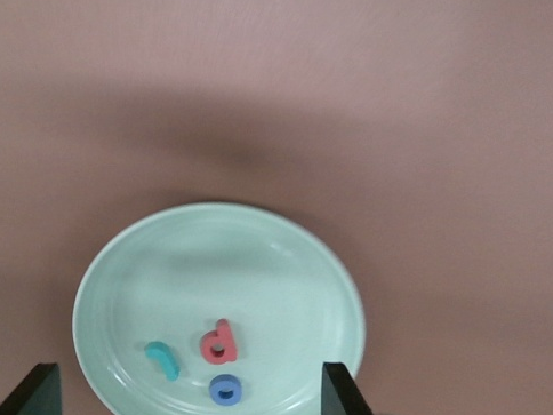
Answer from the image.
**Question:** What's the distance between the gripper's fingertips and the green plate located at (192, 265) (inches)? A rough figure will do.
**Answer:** That's about 6 inches.

